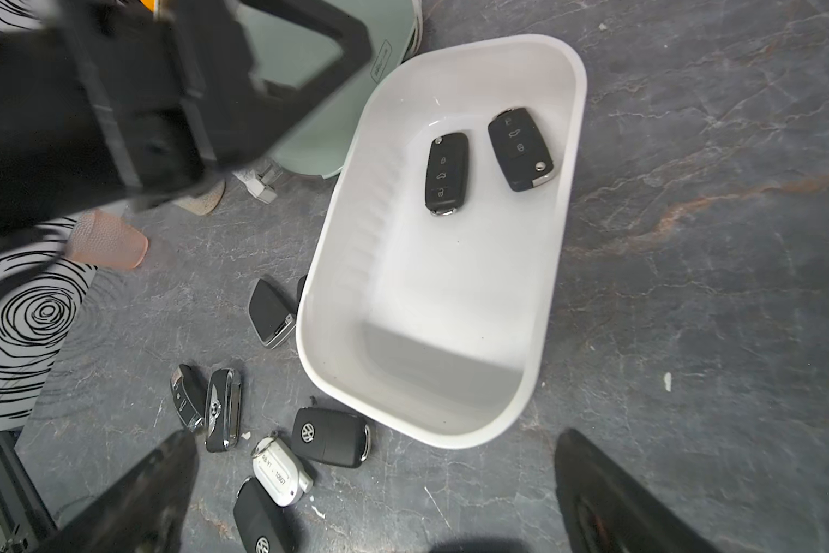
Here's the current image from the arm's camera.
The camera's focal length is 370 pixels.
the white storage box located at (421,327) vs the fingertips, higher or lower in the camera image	higher
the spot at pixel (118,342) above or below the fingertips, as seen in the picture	above
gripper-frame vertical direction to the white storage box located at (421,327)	down
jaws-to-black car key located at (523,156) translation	right by 4 inches / up by 1 inch / forward by 8 inches
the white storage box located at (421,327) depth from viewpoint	11 inches
